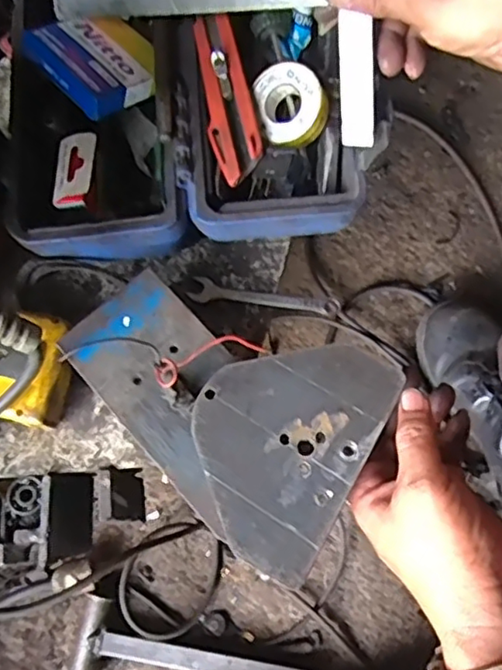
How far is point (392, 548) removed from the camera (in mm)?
339

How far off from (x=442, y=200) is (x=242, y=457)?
1.828 ft

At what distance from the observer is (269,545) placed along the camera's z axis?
1.160 feet

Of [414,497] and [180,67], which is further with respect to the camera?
[180,67]

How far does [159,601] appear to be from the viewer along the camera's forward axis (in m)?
0.691

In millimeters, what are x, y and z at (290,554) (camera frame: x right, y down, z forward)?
(23, 123, 352)

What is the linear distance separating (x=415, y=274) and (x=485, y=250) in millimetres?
94

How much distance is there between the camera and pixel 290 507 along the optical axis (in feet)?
1.179

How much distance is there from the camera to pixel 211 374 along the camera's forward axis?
1.294ft

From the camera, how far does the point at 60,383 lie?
1.389ft

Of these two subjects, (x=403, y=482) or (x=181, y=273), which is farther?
(x=181, y=273)

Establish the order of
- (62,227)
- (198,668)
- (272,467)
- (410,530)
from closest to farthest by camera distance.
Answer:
(410,530), (272,467), (62,227), (198,668)

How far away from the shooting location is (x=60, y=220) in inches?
16.36

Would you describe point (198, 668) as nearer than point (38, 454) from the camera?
No

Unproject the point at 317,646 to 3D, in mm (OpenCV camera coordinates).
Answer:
(71, 332, 669)

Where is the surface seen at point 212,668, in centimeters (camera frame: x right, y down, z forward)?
(-3.9, 34.3, 64.9)

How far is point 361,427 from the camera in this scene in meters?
0.370

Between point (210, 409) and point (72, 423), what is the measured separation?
0.120 metres

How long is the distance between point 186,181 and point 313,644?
0.518m

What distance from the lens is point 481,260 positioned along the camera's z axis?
0.770m

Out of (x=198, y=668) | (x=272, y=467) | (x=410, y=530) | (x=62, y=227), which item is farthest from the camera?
(x=198, y=668)

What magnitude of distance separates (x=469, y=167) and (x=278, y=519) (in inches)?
24.40

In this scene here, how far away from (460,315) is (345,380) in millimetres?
359
